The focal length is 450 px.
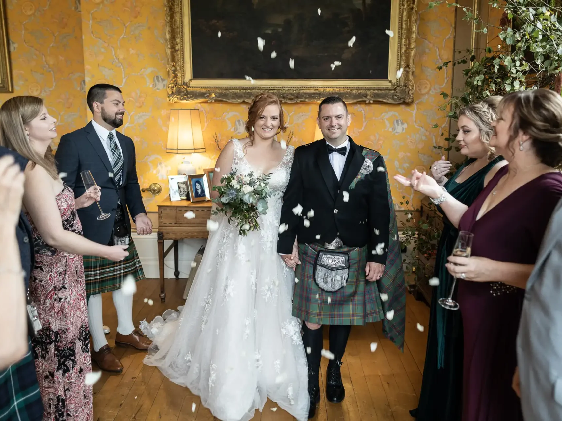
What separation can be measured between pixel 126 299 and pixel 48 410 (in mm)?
1205

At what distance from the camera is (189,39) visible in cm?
398

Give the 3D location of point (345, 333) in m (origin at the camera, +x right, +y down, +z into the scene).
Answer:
(0.36, 0.69, 2.49)

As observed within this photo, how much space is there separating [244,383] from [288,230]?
2.76 feet

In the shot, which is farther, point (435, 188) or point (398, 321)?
point (398, 321)

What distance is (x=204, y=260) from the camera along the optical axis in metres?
2.73

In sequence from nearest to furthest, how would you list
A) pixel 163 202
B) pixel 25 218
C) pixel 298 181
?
pixel 25 218 → pixel 298 181 → pixel 163 202

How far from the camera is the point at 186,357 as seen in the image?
270cm

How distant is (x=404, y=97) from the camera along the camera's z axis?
13.1 feet

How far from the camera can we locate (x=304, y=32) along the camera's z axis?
394 centimetres

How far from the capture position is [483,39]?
3.57m

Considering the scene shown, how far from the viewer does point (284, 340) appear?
2488 millimetres

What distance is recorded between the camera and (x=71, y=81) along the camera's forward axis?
15.0 ft

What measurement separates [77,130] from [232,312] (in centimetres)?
148

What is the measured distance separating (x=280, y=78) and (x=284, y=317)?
7.72ft

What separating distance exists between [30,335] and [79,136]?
1595mm

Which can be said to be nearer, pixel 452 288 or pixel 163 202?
pixel 452 288

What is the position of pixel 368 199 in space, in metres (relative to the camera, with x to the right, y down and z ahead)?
(0.46, -0.06, 2.34)

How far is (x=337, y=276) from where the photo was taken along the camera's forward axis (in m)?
2.35

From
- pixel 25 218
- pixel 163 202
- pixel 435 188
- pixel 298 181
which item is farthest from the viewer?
pixel 163 202

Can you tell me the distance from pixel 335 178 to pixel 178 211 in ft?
6.27

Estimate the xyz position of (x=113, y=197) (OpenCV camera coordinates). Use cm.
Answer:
(-106, -8, 285)

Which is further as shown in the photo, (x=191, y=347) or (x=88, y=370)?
(x=191, y=347)
